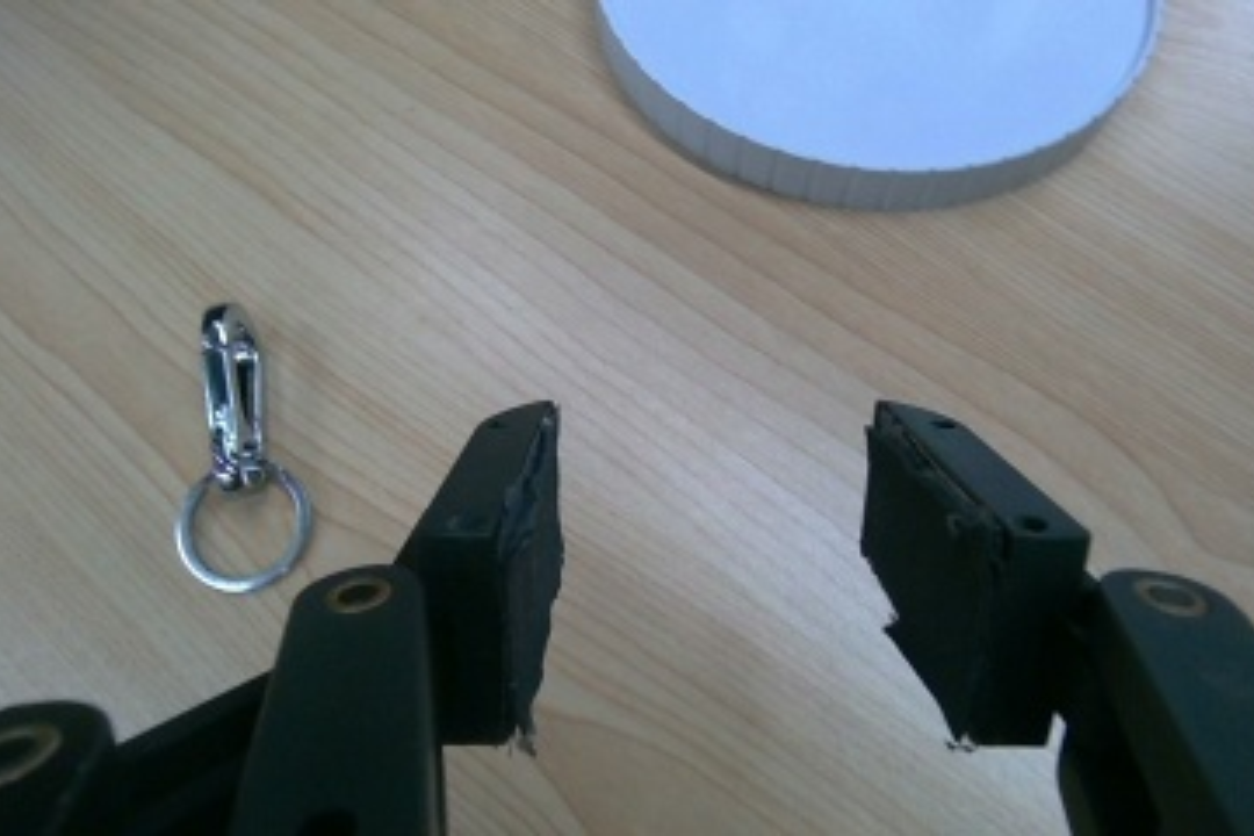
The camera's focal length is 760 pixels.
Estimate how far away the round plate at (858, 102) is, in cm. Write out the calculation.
True span ≈ 13.0 cm
Edge pixels: (639, 104), (1112, 104)
Apparent span = 1112 - 639 = 473 px
Distance from the camera = focal length * true span / apparent span = 760 * 13.0 / 473 = 20.9 cm
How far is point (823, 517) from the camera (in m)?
0.18
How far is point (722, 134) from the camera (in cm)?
20.5
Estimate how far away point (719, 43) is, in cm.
21.6
